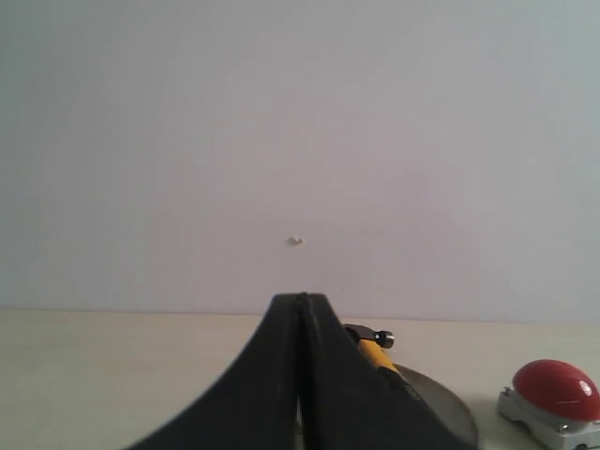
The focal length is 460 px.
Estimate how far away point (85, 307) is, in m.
0.670
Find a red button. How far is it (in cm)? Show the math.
Pixel: (553, 384)
Edges: (550, 411), (571, 364)
Span in the image = sqrt((571 - 550)^2 + (411 - 364)^2) = 51 px
Real span ≈ 5.6 cm
Distance from the camera = focal length * real span / span in the image = 460 * 5.6 / 51 = 50.5 cm
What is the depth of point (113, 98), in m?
0.608
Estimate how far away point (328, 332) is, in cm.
9.4
